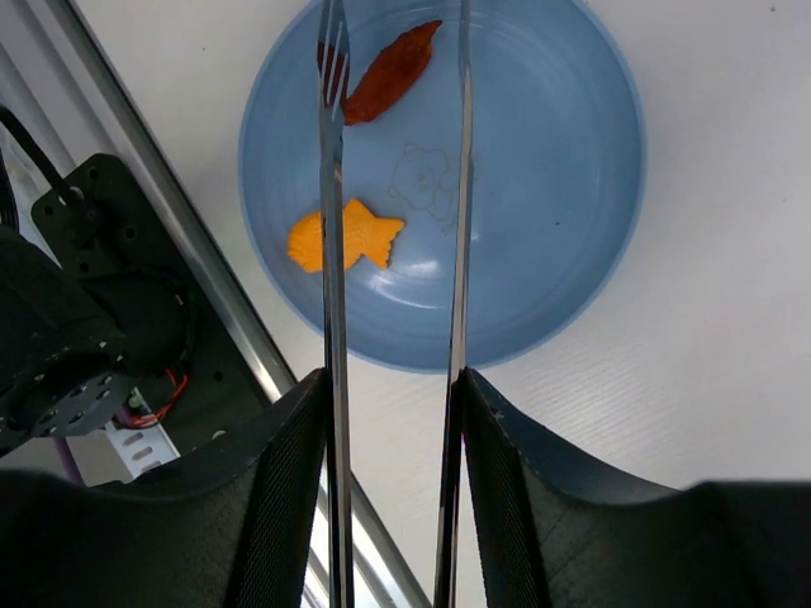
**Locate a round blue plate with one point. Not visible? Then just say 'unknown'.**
(558, 227)

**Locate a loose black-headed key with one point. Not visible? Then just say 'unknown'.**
unknown

